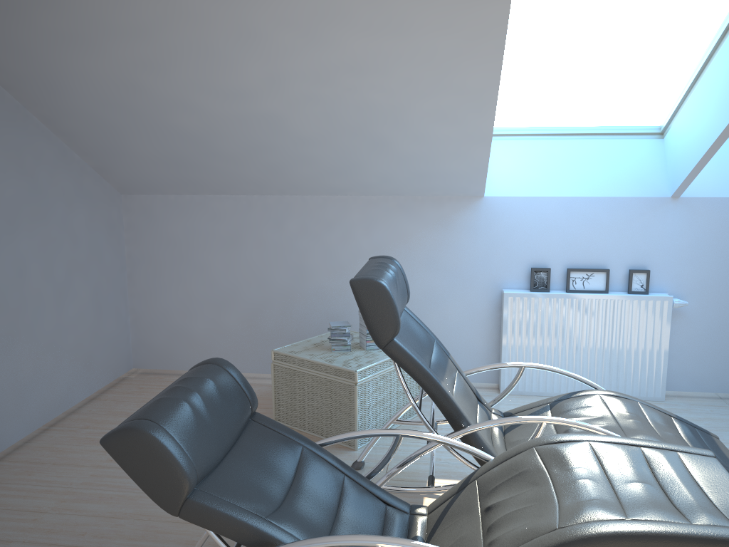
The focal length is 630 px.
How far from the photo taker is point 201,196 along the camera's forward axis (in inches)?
198

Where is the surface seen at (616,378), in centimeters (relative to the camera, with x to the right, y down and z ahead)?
(188, 78, 470)

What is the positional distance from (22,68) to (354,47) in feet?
6.22

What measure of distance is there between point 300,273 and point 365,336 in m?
1.03

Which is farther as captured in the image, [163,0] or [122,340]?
[122,340]

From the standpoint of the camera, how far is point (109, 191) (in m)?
4.94

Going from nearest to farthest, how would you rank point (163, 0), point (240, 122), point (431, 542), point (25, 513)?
point (431, 542), point (163, 0), point (25, 513), point (240, 122)

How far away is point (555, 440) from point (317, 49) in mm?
2186

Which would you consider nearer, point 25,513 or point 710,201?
point 25,513

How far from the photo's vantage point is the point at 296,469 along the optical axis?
2.41m

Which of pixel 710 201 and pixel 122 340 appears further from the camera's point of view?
pixel 122 340

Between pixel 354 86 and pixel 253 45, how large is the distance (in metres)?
0.60

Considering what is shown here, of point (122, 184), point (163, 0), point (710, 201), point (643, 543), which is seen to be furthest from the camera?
point (122, 184)

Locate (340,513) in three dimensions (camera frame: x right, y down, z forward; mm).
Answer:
(-88, 885, 2332)

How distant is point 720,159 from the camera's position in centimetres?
463

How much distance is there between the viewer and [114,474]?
3587mm

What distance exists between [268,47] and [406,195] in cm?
186

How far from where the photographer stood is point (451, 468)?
3.66m

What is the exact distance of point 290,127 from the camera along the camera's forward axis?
13.0 feet

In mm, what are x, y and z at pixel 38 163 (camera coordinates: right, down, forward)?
(-2105, -711, 4079)

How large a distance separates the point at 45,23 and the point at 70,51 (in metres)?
0.21

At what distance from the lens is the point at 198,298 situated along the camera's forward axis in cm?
517

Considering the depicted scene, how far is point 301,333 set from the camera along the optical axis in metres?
5.11
